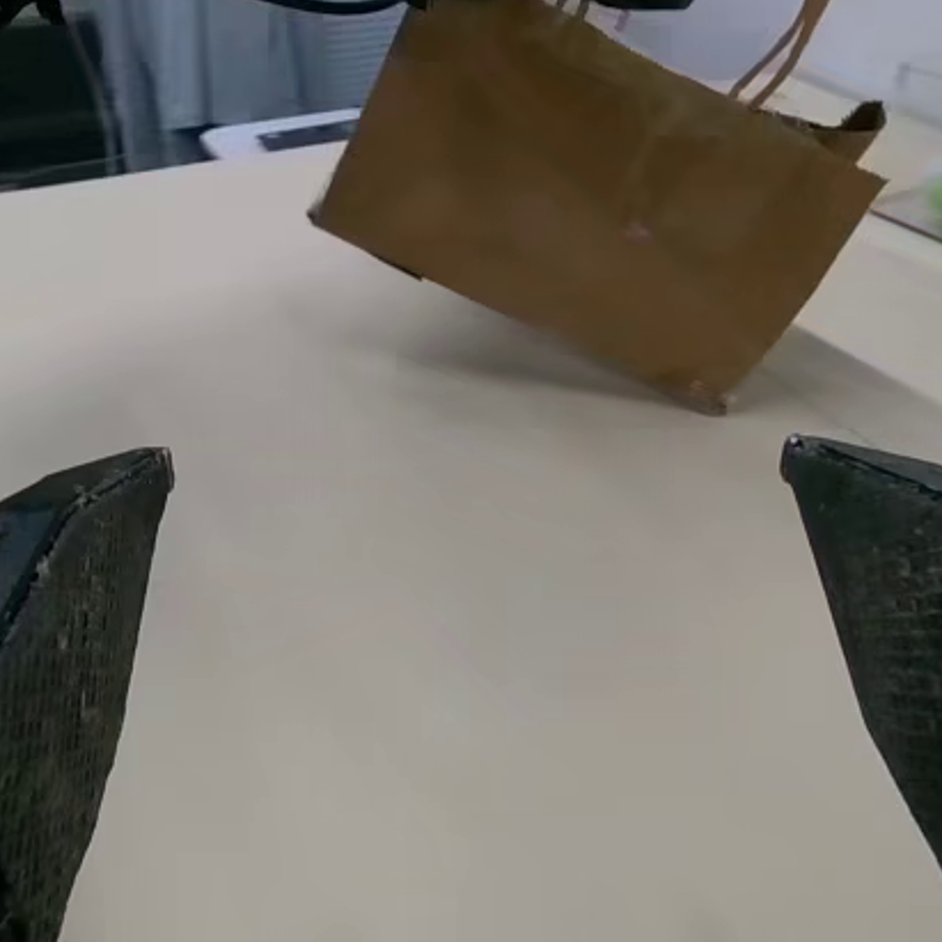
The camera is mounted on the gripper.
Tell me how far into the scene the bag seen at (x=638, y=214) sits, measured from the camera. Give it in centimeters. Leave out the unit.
37
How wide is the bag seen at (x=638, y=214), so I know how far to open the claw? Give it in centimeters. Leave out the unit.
12
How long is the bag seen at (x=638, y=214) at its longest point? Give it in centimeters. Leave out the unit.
20
